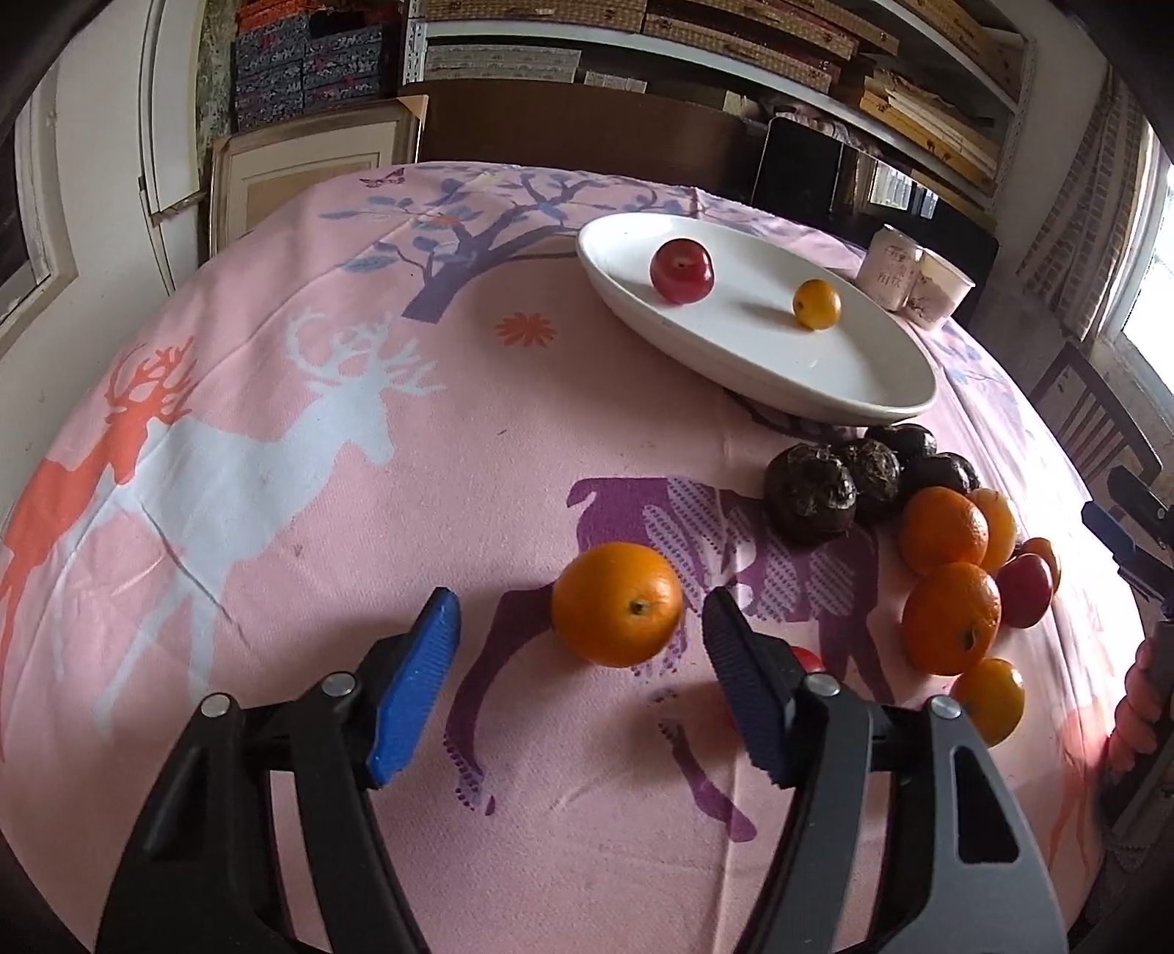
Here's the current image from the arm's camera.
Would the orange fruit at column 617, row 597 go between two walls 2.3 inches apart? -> yes
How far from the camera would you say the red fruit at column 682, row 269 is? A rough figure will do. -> 9 inches
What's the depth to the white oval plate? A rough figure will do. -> 10 inches
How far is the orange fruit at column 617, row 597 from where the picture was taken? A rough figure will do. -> 4 inches
